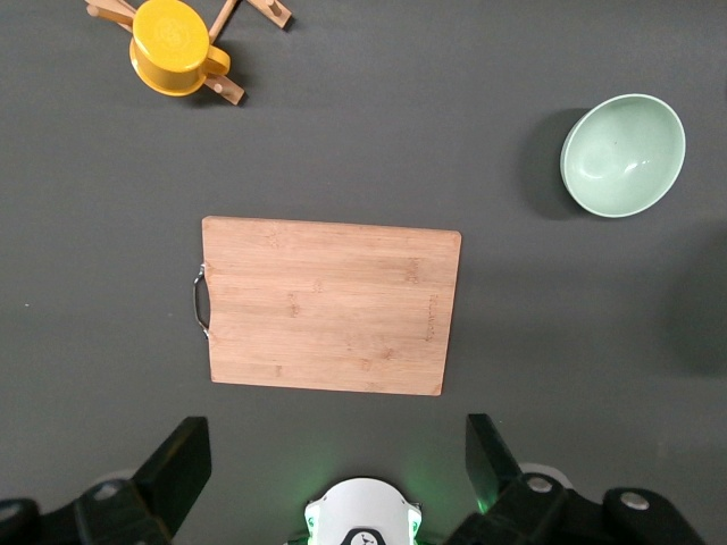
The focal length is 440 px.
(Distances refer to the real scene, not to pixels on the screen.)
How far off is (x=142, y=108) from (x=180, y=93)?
88 mm

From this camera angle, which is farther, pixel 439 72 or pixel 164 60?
pixel 439 72

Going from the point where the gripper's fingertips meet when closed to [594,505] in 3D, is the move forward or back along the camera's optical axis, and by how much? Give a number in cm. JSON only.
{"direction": "back", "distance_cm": 6.0}

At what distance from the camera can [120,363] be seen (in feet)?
2.088

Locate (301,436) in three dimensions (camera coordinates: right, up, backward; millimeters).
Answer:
(-100, -243, -671)

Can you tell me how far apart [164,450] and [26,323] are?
2.131 feet

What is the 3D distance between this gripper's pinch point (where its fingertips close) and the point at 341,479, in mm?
592

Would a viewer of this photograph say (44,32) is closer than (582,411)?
Yes

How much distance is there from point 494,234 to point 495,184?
0.064 meters

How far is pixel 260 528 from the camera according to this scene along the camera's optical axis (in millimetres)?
729

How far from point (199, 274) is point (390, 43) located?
14.86 inches

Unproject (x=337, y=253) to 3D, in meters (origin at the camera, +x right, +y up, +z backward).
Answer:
(-0.038, 0.031, -0.571)

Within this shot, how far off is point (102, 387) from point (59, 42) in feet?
1.512

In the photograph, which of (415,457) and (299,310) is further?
(415,457)

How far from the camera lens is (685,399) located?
64.6 cm

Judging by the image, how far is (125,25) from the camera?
0.447 m

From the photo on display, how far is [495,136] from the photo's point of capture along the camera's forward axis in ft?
1.761

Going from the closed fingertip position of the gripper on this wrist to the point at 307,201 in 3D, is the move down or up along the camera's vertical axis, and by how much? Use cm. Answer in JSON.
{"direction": "up", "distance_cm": 15.9}

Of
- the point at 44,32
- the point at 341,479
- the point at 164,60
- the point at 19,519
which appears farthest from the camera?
the point at 341,479

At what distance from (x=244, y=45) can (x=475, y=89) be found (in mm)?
275

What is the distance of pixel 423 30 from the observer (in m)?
0.502

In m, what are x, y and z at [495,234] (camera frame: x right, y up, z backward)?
(0.168, 0.056, -0.573)

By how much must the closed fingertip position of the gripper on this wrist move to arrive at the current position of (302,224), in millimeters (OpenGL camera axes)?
(-71, 130, -396)

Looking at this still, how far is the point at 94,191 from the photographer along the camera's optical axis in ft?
1.840

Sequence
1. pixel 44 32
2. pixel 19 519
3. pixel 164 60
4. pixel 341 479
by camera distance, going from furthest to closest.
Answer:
1. pixel 341 479
2. pixel 44 32
3. pixel 164 60
4. pixel 19 519

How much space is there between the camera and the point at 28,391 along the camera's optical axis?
0.651 metres

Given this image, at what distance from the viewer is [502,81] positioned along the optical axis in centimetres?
51.7
